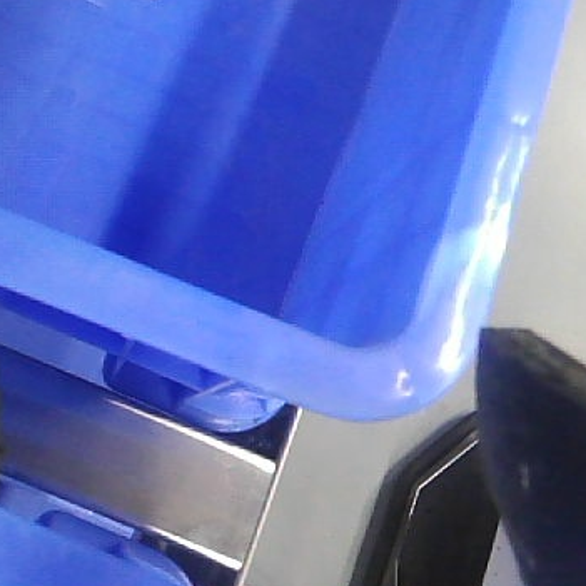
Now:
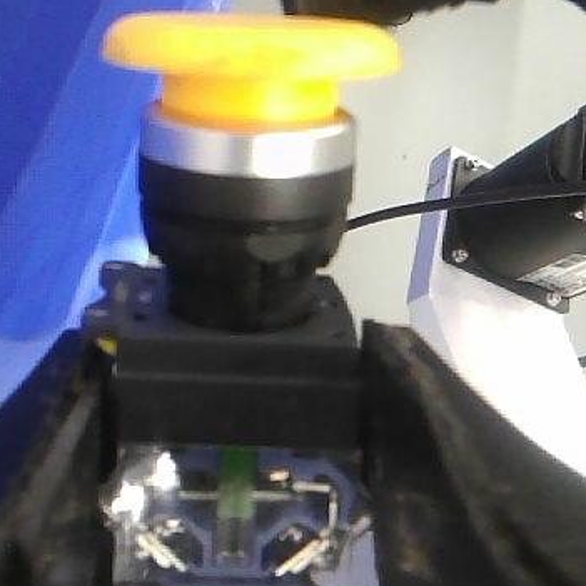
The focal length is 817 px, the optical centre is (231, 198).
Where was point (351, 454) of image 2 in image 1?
moved
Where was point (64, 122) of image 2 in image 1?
[385, 87]
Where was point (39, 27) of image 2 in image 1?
out of view
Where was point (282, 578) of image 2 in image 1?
moved
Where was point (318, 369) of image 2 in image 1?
moved
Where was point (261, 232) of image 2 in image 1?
moved
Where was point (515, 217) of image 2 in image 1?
out of view
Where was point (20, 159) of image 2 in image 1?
[341, 130]
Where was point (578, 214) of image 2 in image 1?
out of view
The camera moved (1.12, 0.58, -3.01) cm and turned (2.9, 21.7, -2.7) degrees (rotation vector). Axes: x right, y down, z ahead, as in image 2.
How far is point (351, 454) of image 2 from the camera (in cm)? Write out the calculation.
Match in image 1: it moved, so can't triangulate
Depth by eye ≈ 11.0 cm
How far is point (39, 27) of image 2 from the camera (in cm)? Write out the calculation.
Match in image 1: out of view, so can't triangulate
Depth by eye ≈ 43.2 cm
